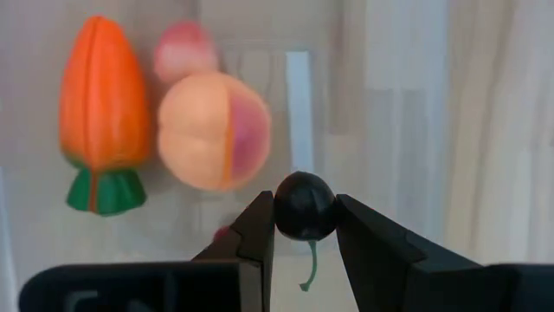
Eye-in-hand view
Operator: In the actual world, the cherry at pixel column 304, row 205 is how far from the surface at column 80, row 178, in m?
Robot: 0.102
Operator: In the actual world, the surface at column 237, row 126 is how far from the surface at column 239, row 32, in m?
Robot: 0.067
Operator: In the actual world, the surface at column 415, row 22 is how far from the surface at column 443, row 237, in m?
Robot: 0.126
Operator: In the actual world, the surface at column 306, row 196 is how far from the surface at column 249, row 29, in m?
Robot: 0.103
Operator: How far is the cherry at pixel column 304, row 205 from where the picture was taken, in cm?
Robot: 9.6
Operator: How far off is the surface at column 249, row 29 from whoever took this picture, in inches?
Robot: 6.0
